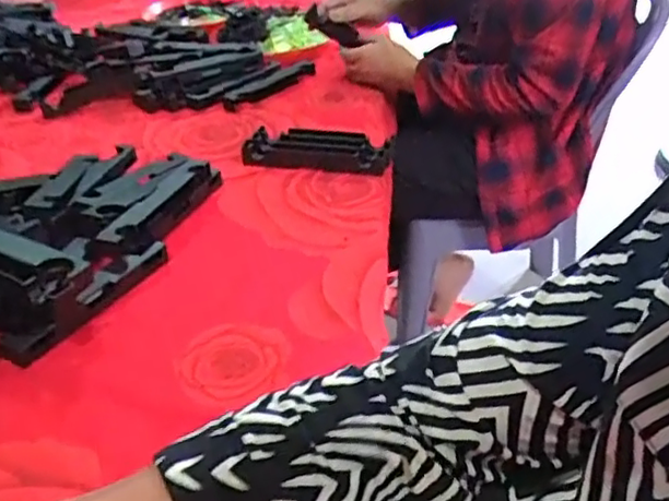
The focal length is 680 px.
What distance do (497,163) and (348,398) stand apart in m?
0.804

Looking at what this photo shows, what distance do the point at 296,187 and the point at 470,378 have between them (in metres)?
0.614

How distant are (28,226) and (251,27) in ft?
2.323

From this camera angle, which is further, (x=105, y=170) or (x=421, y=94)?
(x=421, y=94)

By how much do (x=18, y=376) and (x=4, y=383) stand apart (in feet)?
0.040

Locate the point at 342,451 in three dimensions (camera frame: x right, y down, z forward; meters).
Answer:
(0.004, 0.101, 0.343)

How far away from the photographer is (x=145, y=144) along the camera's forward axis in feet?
3.335

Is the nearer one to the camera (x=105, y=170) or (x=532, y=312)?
(x=532, y=312)

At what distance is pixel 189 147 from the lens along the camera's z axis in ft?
3.368

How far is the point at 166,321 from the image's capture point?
65.4 centimetres

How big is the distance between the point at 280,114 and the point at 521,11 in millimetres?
404

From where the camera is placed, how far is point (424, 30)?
122.7cm

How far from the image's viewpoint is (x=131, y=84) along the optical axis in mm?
1140

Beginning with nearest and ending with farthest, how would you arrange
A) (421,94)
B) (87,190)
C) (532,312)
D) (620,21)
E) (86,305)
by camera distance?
(532,312), (86,305), (87,190), (620,21), (421,94)

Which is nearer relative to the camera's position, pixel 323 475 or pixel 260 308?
pixel 323 475

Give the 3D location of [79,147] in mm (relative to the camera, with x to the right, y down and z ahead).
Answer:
(-397, -160, 1065)

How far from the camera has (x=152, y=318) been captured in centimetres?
66.6

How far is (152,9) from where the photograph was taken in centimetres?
156.8

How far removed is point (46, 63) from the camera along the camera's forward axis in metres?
1.194

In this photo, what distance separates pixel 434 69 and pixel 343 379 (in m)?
0.826

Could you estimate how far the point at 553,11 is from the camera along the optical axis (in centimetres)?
91.5

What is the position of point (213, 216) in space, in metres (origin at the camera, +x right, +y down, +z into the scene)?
(-0.148, -0.042, 0.839)

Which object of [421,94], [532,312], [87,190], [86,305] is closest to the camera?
[532,312]
